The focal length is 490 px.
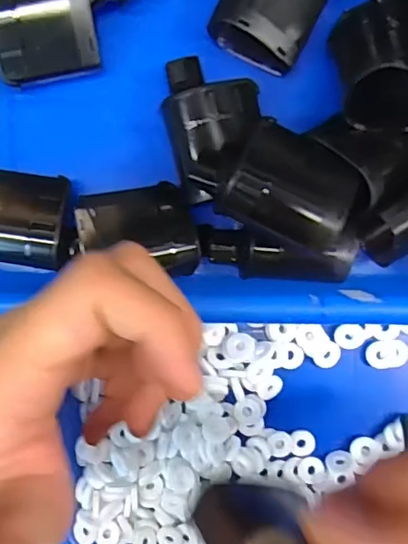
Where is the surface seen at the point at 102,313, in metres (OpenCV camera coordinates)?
(-0.026, 0.011, 0.124)

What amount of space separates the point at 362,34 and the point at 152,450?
0.196 m

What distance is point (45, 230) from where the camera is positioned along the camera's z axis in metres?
0.194

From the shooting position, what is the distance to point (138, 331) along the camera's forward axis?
0.416 feet

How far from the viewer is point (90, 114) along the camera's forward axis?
0.230 metres

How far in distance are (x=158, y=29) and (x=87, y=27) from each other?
34 mm

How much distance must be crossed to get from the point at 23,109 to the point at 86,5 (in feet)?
0.165

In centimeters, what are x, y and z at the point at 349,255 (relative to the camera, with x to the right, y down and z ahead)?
(5.5, -0.4, 20.4)

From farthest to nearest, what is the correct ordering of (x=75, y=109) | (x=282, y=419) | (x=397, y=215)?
1. (x=282, y=419)
2. (x=75, y=109)
3. (x=397, y=215)

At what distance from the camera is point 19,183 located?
0.200 m

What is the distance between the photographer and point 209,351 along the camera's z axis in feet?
0.808

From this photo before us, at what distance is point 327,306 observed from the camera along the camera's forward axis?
0.200 meters

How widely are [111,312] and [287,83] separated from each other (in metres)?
0.148

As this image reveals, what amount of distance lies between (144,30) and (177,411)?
0.567ft

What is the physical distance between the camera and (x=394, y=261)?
21.9 centimetres

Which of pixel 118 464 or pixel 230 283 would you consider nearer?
pixel 230 283

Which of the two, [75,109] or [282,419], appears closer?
[75,109]

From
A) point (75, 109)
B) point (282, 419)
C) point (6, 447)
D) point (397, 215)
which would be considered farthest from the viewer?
point (282, 419)

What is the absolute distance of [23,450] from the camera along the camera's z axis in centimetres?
12.5

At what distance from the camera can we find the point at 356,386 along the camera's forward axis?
0.841 feet

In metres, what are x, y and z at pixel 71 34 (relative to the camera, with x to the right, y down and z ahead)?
(-0.053, -0.091, 0.203)

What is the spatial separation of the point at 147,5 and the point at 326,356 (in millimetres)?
177

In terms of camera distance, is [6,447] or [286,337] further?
[286,337]
